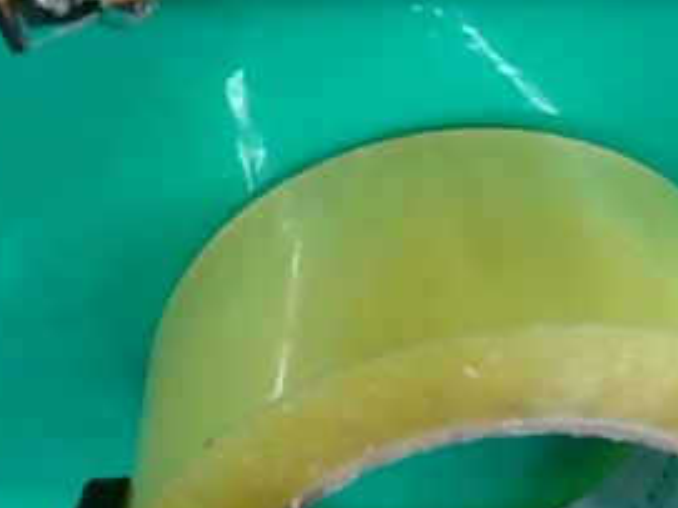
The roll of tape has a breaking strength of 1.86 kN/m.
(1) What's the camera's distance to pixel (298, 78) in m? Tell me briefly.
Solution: Its depth is about 0.141 m.
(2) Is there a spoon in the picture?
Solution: No, there is no spoon in view.
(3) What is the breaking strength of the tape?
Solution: 1.86 kN/m
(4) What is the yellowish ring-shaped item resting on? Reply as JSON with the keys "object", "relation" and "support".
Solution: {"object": "roll of tape", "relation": "on", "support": "green surface"}
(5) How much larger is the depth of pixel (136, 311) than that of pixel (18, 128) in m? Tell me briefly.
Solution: About 0.022 m.
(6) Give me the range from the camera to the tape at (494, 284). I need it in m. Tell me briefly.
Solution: Somewhere near 0.117 m.
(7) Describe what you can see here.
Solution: A large roll of clear, yellowish tape fills much of the view, with its lower part cut off by the edge of the photo. It is on a smooth green surface that shows a few bright streaks of reflected light. Part of a dark object shows in the top left corner, and a small black piece is at the bottom left.
